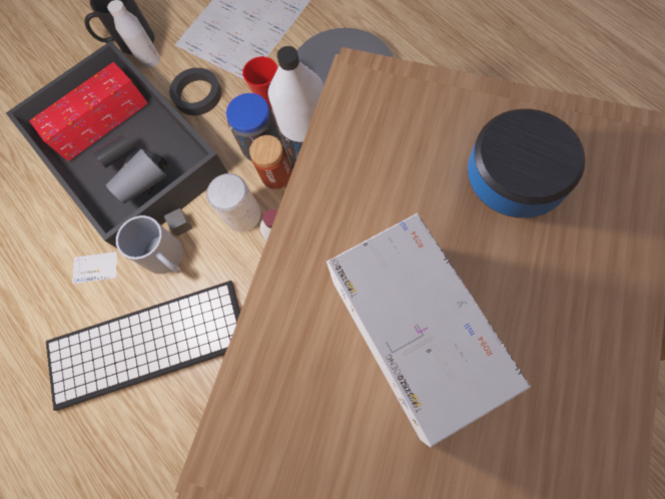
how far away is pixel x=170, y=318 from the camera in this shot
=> approximately 85cm
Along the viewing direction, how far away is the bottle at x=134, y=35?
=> approximately 98cm
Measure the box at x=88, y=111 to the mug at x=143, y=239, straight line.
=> approximately 29cm
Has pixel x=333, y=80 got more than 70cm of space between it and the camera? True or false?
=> false
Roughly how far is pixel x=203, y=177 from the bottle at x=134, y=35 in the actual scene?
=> approximately 35cm
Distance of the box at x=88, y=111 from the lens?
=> approximately 94cm
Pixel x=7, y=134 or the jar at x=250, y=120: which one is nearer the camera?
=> the jar at x=250, y=120
